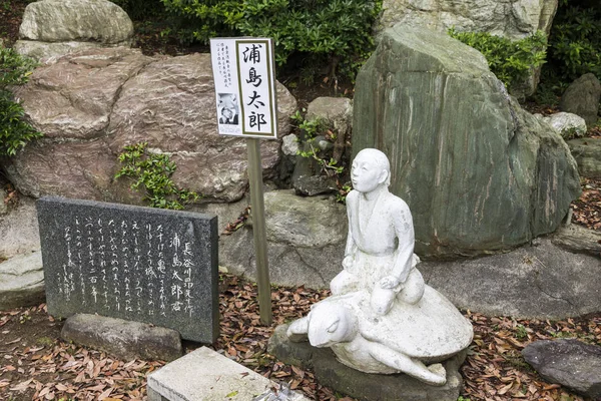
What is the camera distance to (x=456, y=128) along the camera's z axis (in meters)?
5.16

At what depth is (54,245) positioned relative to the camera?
5160mm

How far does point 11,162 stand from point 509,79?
6.10 m

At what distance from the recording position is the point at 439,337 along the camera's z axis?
4004 millimetres

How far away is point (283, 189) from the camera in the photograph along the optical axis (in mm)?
6934

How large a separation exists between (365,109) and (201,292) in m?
2.25

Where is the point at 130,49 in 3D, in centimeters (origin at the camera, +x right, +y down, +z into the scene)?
(-228, -203, 812)

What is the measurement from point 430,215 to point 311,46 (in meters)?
3.14

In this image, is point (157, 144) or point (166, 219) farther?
point (157, 144)

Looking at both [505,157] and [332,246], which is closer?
[505,157]

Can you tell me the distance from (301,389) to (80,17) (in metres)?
6.20

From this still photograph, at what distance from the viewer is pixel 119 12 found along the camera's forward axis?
8.55 meters

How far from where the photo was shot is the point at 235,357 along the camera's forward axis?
4.76 metres

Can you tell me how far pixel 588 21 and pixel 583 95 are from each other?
1419mm

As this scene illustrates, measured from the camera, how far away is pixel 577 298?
528cm

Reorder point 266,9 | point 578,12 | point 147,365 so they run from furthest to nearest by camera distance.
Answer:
point 578,12, point 266,9, point 147,365

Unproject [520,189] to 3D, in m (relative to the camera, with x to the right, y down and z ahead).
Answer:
(1.89, -0.09, 5.18)

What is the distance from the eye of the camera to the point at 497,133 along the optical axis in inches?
198

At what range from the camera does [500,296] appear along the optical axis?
17.6 feet

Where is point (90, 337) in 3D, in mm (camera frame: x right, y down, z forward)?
(-1735, 1130, 4996)

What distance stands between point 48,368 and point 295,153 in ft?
11.3

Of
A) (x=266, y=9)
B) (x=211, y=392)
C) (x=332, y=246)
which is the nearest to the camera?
(x=211, y=392)

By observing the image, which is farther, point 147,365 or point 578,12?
point 578,12
